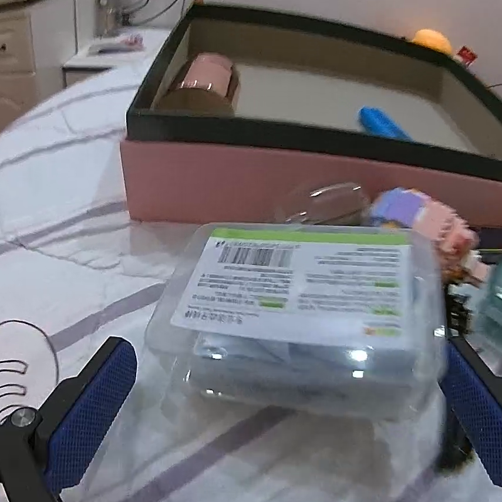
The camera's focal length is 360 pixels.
length (the printed label at column 303, row 313) (meters): 0.07
farther object (the pink cylinder at column 204, row 84 | the printed label at column 303, row 313): pink cylinder
